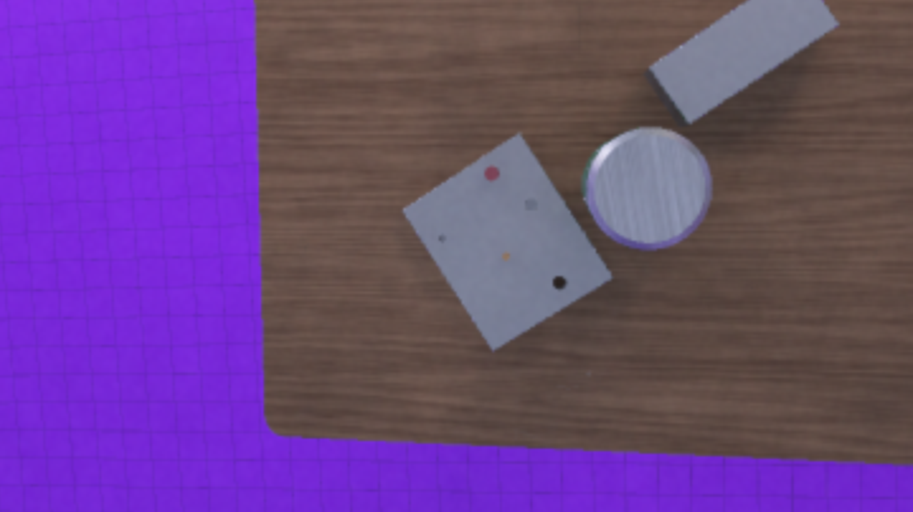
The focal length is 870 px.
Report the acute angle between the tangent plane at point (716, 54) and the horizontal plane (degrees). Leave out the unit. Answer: 0
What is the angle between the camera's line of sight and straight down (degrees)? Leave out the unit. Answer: 9
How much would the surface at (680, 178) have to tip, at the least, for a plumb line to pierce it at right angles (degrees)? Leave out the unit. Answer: 0
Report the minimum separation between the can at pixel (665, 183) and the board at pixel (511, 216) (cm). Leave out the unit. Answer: 1.1
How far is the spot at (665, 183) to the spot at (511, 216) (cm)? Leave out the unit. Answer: 14.4
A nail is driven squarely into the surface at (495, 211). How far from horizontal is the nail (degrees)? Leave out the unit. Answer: 90
